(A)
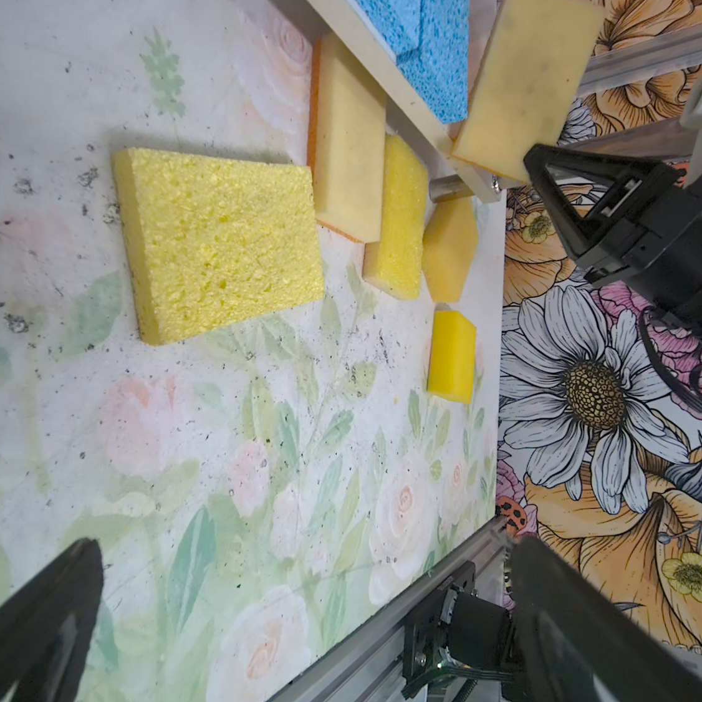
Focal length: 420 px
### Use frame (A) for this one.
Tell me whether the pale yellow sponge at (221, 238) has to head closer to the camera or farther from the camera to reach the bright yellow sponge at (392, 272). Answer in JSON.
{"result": "farther"}

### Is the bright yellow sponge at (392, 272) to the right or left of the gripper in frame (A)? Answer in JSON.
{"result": "right"}

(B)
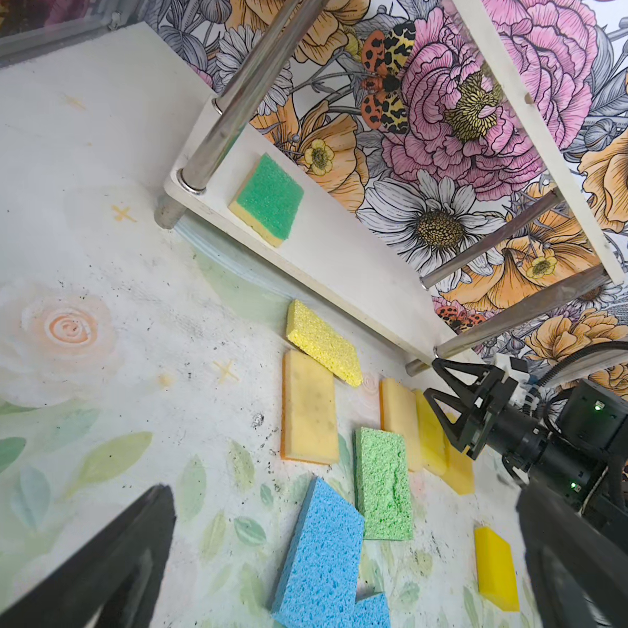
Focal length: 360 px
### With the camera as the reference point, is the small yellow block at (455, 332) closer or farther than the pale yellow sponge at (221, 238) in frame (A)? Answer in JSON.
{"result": "farther"}

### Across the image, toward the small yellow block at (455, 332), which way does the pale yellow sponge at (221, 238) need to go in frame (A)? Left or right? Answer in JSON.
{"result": "right"}

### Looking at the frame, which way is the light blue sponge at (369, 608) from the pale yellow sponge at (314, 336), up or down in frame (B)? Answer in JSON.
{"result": "down"}

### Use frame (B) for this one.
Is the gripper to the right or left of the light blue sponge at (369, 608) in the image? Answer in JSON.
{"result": "left"}

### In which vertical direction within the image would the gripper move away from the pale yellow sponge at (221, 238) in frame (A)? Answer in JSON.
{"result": "down"}

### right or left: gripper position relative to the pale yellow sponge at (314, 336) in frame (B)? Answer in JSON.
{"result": "right"}

